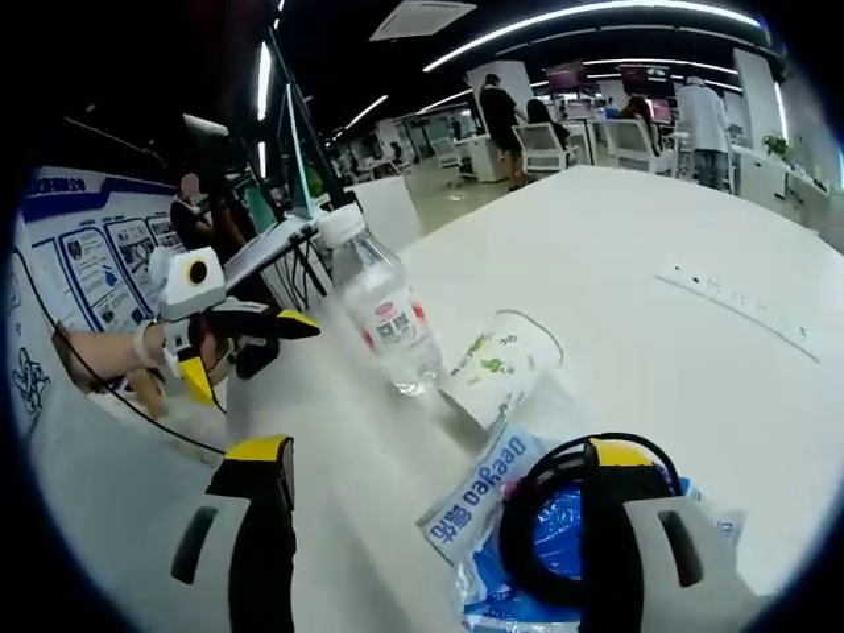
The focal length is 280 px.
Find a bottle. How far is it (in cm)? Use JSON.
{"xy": [371, 277], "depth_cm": 18.8}
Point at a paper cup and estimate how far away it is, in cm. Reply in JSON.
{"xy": [505, 361], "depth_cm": 18.5}
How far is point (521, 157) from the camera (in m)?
2.702
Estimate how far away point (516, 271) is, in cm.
37.6
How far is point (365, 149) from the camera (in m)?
4.562
